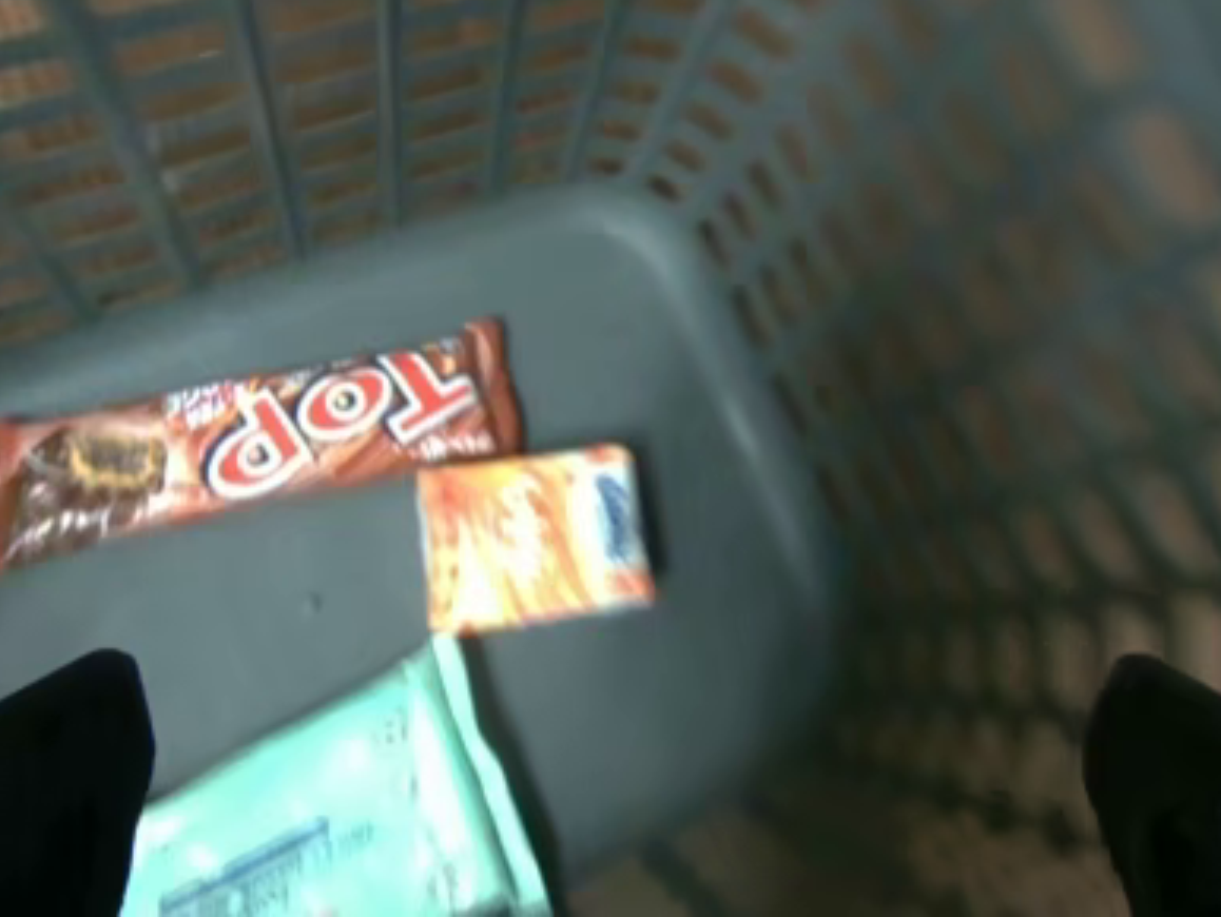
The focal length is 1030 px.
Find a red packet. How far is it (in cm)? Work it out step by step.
Location: (529, 520)
Edge pixels: (425, 553), (641, 525)
Apparent span = √((641 − 425)² + (553 − 525)²) = 218 px
True span ≈ 7.4 cm
Depth = focal length × true span ÷ apparent span = 1030 × 7.4 ÷ 218 = 35.0 cm
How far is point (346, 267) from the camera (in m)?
0.38
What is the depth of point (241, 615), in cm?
34.0
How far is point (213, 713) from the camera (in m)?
0.33
